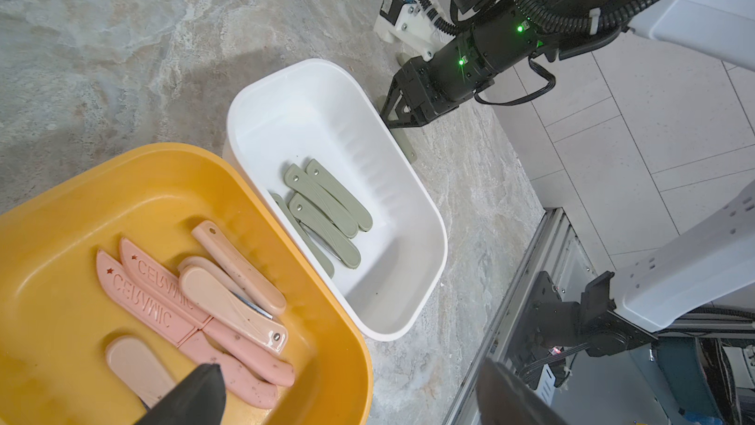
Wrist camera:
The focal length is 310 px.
Q: Along the approach vector, what's the offset from the TCP to the yellow box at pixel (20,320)? Use a full sentence.
A: Only counting the approach direction, the yellow box is forward of the fingertip plane by 7 cm.
Q: What is the distance that the fingertips are from the white storage tub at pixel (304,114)? Use a full sentence.
A: The gap from the gripper tips to the white storage tub is around 29 cm.
Q: Is the yellow box left or right of the robot hand? Use a full sentence.
A: From the hand's current position, the yellow box is to the left.
